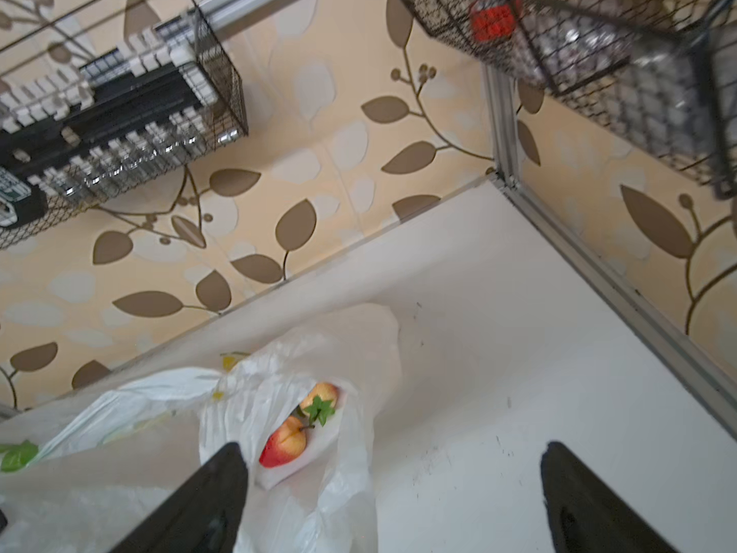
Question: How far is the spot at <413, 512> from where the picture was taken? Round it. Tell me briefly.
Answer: 0.39 metres, roughly.

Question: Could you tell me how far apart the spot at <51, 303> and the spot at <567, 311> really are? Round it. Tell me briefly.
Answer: Estimated: 0.88 metres.

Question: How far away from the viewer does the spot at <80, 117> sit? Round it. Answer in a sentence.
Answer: It's roughly 0.36 metres from the lens.

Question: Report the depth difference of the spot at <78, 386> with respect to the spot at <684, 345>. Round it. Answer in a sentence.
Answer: My estimate is 0.43 metres.

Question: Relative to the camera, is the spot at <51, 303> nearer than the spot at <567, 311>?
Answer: No.

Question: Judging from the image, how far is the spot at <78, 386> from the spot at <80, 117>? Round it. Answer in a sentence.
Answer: I'd say 0.70 metres.

